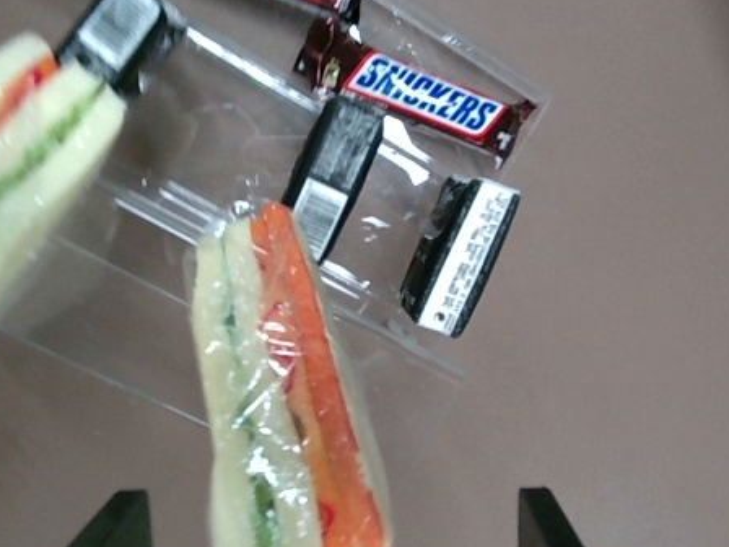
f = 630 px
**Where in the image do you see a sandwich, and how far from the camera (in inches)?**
(283, 409), 8 inches

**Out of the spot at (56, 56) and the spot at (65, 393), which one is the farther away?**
The spot at (65, 393) is the more distant one.

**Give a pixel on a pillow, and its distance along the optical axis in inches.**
I don't see a pillow.

